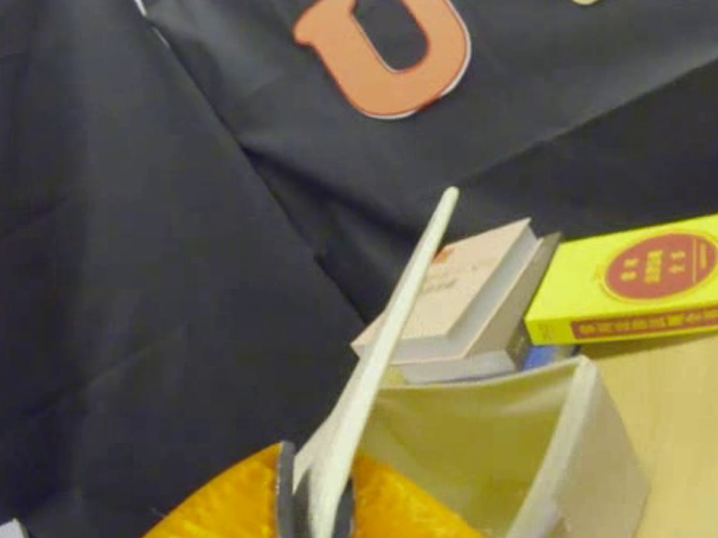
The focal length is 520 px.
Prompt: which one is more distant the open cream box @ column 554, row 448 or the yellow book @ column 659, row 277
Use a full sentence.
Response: Comparing the open cream box @ column 554, row 448 with the yellow book @ column 659, row 277, the object at greater depth is the yellow book.

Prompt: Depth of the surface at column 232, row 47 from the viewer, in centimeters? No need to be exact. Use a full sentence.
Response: Seen from the camera, the surface at column 232, row 47 lies at a depth of 102 cm.

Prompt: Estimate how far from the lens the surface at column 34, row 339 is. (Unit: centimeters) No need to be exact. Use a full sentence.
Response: The depth of the surface at column 34, row 339 is 88 cm.

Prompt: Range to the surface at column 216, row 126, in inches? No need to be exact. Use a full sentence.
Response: Seen from the camera, the surface at column 216, row 126 lies at a depth of 44 in.

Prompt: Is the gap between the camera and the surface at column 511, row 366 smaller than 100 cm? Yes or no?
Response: Yes.

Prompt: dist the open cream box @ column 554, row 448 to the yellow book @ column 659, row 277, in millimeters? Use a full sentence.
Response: The open cream box @ column 554, row 448 and the yellow book @ column 659, row 277 are 356 mm apart.

